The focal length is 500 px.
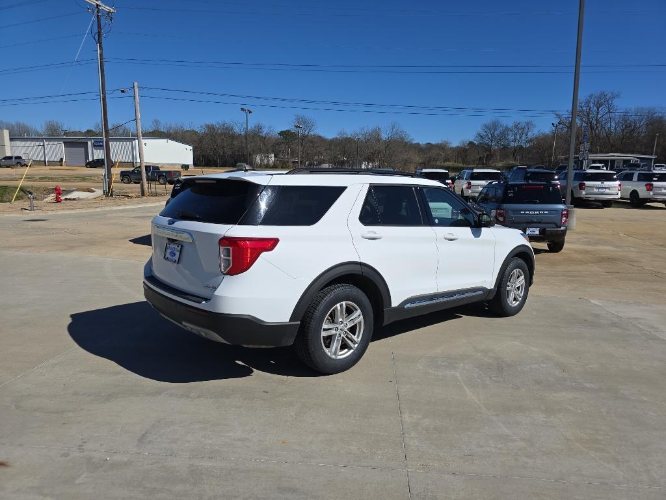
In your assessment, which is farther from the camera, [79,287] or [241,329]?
[79,287]

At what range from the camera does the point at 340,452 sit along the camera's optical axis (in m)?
3.22

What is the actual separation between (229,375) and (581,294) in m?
5.76

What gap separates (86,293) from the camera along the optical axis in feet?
23.1

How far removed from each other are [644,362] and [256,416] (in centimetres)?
377

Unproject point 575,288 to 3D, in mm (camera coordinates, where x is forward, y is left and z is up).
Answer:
(8047, -3947, -629)

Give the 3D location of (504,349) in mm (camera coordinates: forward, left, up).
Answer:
(5133, -1776, -1028)

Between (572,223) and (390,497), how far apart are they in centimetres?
1376

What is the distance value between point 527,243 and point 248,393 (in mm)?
4230

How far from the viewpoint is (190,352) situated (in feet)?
16.1

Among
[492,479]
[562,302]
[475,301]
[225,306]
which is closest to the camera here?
[492,479]

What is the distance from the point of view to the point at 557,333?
568cm

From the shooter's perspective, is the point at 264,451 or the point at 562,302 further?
the point at 562,302

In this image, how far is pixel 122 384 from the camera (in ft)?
13.7

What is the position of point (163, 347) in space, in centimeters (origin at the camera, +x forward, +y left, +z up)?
(500, 171, -99)

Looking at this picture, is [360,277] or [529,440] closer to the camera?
[529,440]

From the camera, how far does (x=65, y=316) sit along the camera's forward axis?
6008mm

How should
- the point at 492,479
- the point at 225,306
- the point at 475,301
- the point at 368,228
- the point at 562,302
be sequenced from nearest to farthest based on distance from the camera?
the point at 492,479, the point at 225,306, the point at 368,228, the point at 475,301, the point at 562,302

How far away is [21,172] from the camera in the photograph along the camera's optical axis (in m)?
60.6

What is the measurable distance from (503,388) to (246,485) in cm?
238

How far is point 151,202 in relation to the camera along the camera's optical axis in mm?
26547

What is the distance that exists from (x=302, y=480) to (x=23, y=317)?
4.66 metres

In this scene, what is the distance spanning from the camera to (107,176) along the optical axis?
29062 mm
